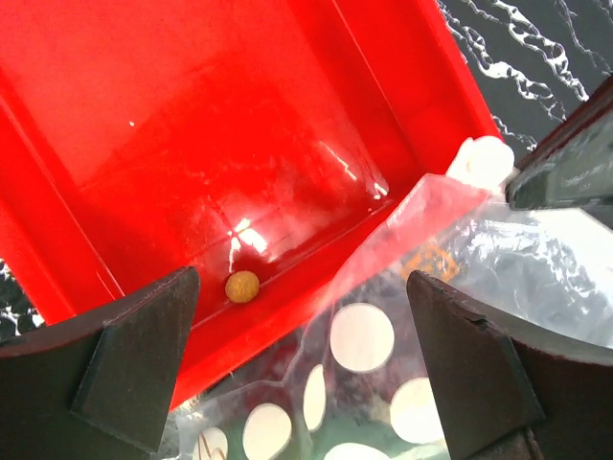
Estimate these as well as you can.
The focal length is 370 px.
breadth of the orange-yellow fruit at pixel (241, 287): 2.3 centimetres
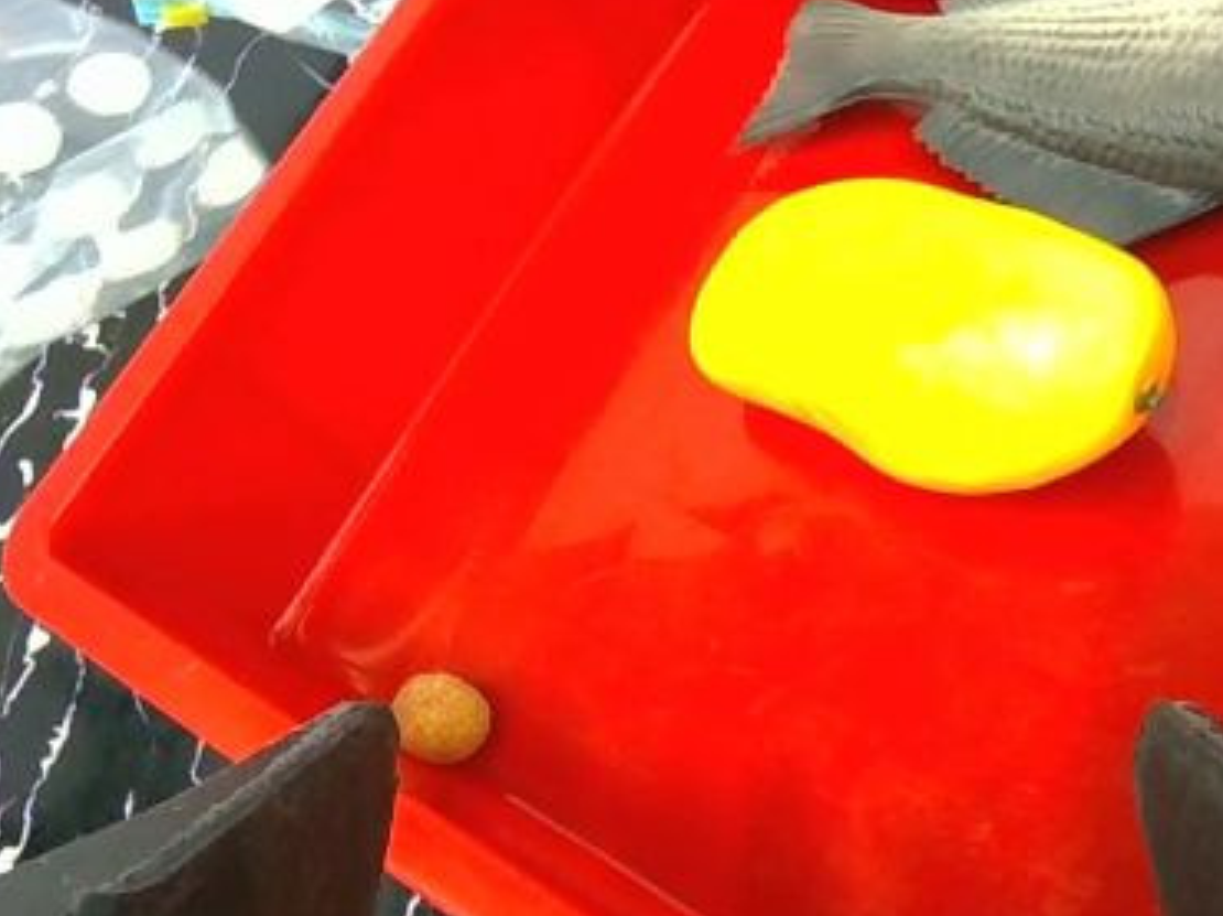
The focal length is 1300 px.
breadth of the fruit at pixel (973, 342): 6.3 centimetres
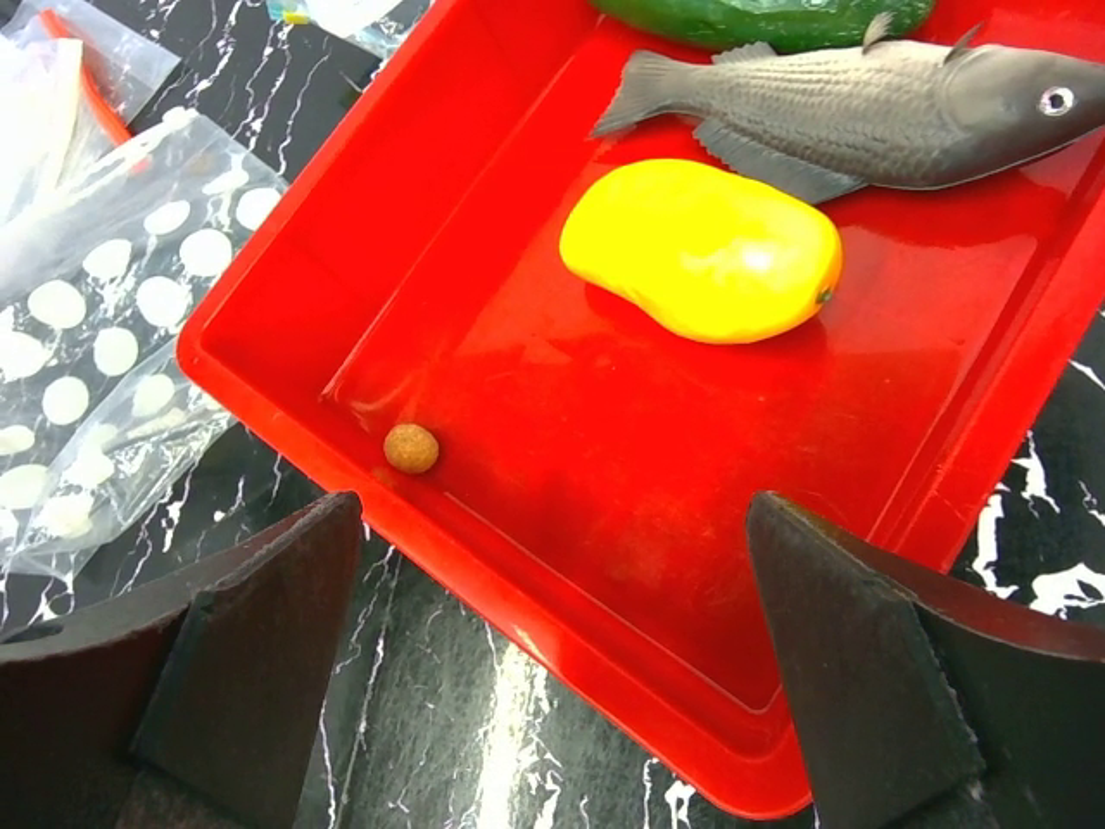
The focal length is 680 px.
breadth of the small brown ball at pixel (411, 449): 2.4 centimetres
